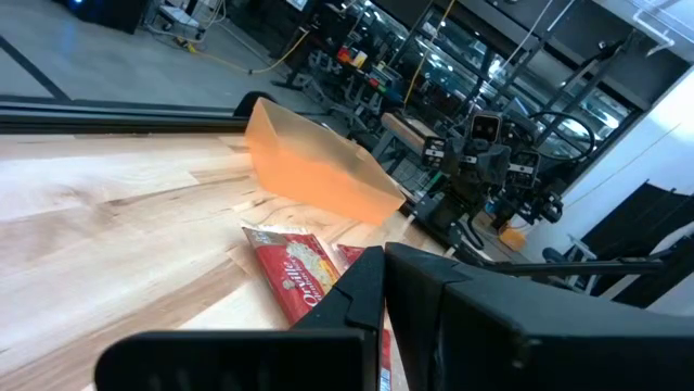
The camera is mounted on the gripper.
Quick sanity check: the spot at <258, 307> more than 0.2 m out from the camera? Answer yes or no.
Yes
